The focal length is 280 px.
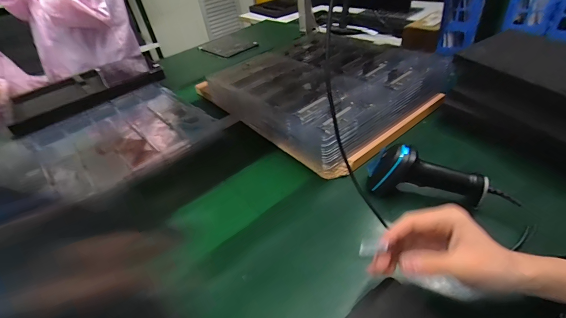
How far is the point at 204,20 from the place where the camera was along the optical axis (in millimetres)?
2539

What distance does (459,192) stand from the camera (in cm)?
43.6

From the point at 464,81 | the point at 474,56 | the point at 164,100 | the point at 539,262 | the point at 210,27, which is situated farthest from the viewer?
the point at 210,27

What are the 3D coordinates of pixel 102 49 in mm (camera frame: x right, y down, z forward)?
(-683, -414, 1071)

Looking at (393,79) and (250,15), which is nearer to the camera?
(393,79)

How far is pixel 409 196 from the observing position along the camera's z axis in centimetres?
47.7

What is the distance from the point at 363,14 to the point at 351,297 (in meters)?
1.158

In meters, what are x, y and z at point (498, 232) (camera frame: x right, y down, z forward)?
(0.329, 0.112, 0.433)

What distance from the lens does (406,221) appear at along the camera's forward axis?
0.299 meters

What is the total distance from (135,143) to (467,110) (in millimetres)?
723

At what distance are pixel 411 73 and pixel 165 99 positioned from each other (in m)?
0.638

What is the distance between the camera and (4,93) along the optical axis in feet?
3.138

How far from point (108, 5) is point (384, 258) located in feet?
3.904

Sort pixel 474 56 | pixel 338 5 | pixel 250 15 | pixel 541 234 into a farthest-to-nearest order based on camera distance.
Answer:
1. pixel 250 15
2. pixel 338 5
3. pixel 474 56
4. pixel 541 234

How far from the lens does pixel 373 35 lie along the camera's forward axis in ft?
3.548

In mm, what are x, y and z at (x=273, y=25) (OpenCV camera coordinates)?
(-46, -646, 1368)

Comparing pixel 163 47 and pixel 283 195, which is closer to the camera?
pixel 283 195

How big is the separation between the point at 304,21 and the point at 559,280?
3.625ft

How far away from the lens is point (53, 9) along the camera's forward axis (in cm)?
90.3

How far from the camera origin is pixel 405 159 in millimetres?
426

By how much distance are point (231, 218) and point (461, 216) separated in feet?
1.133

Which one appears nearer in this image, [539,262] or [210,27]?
[539,262]

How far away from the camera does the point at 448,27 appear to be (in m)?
0.817
